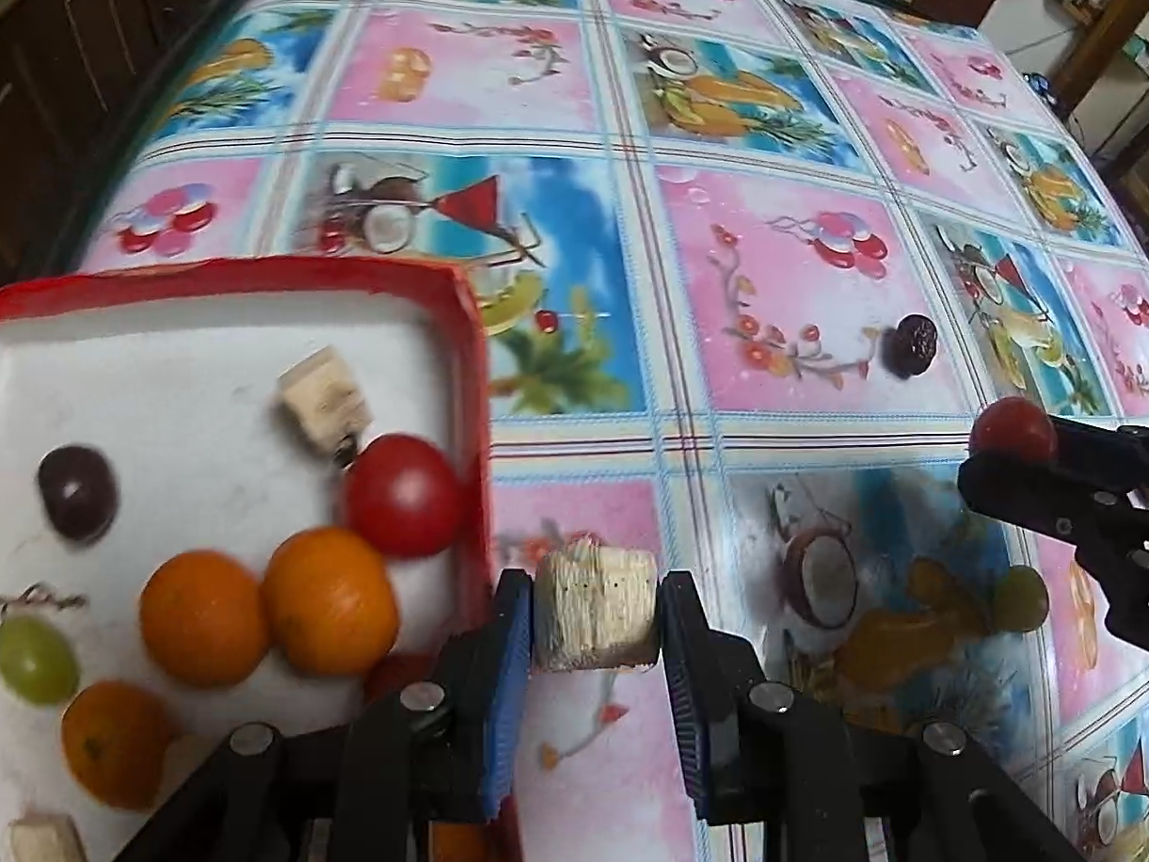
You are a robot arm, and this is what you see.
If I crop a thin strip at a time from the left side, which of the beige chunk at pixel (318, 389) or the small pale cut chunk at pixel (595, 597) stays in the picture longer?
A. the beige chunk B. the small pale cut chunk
B

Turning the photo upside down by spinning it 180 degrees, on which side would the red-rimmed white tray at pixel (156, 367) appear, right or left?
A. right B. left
A

